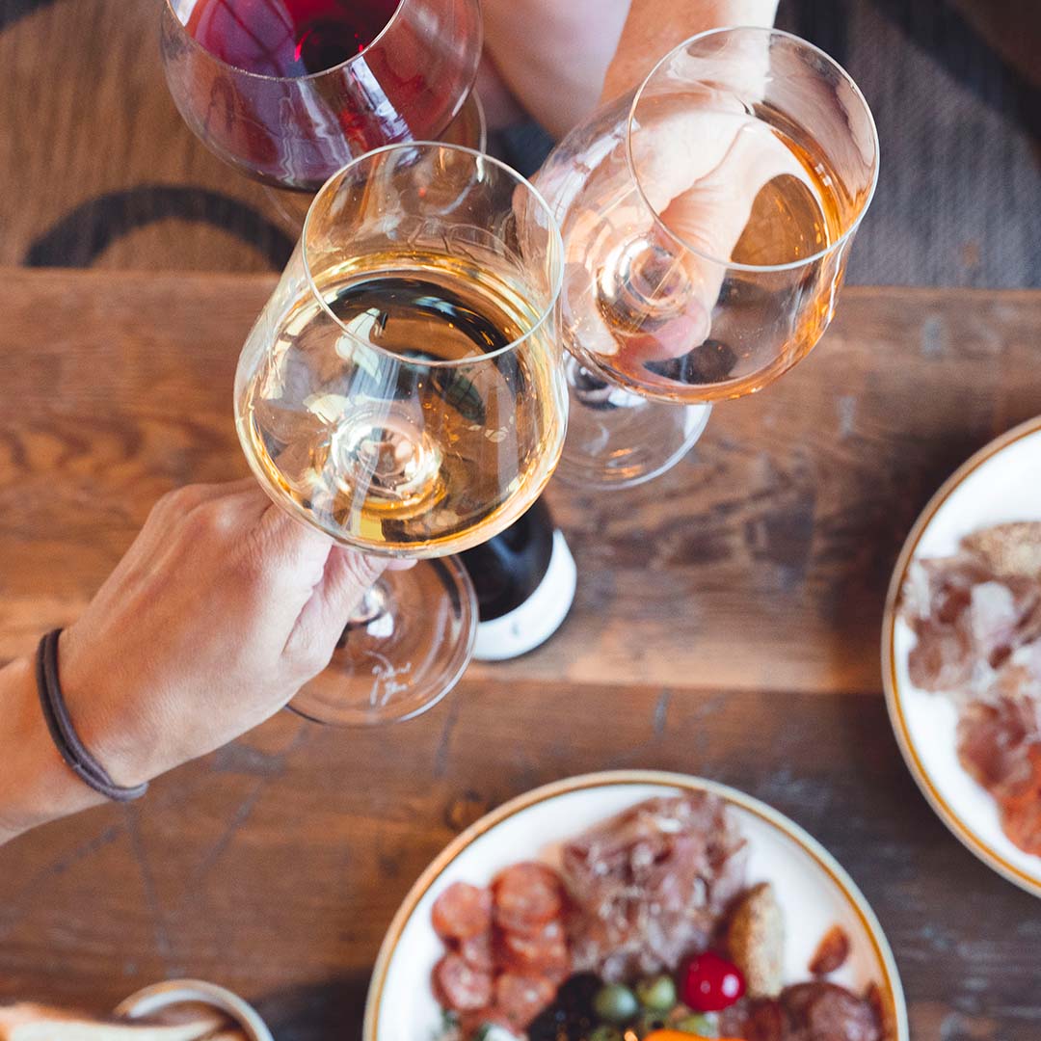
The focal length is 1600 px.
[INFO] which nearer the glass of white wine near x=411, y=401 or pixel x=212, y=354: the glass of white wine near x=411, y=401
[INFO] 3D distance between the dark cord bracelet near x=67, y=731 and the glass of white wine near x=411, y=401: 19.9 centimetres
[INFO] distance camera to the dark bottle near x=520, y=586: 68.9 centimetres
